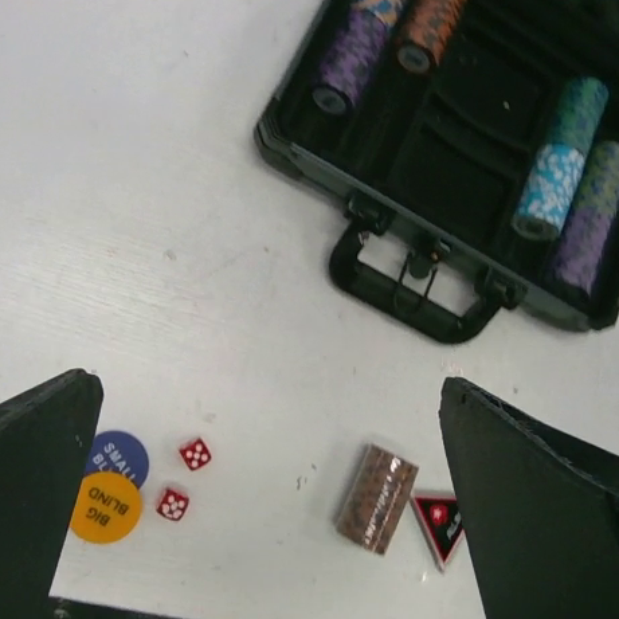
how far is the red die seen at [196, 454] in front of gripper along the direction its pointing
102 millimeters

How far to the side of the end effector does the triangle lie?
122 millimeters to the right

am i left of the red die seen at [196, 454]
No

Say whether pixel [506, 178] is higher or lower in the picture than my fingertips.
Higher

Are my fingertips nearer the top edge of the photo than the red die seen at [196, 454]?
Yes

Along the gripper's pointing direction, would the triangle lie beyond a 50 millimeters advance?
Yes

